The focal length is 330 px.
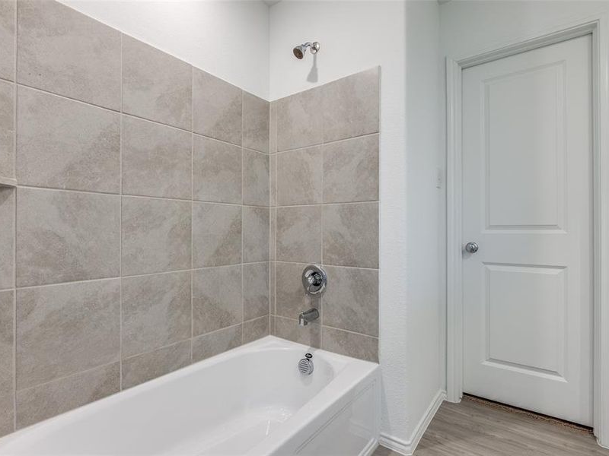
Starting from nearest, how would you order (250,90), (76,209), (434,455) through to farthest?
(76,209) → (434,455) → (250,90)

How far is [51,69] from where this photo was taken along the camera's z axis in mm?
1075

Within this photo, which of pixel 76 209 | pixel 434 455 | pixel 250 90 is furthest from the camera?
pixel 250 90

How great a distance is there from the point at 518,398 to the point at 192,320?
1840mm

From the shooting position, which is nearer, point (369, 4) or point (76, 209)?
point (76, 209)

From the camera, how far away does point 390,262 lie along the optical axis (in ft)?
5.10

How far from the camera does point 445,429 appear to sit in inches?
66.8

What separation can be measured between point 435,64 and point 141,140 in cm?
168

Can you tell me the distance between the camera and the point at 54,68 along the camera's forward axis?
42.6 inches

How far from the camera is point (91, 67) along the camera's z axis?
1.17 metres

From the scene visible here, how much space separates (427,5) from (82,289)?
2.17m

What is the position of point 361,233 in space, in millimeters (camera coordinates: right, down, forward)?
(278, 28, 1631)

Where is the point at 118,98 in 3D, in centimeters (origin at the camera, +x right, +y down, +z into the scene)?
(-72, -50, 125)

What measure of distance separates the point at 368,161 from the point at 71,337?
142cm

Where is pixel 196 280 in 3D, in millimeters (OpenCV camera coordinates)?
(-515, 251, 1533)

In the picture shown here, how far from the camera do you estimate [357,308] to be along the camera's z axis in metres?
1.65

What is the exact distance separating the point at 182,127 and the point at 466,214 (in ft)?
5.53

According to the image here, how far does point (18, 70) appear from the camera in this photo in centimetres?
100

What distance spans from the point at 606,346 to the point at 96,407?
86.3 inches

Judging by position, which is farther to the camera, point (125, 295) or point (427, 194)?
point (427, 194)

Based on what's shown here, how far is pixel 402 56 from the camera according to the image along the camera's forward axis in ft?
5.02

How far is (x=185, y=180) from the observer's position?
1480 millimetres
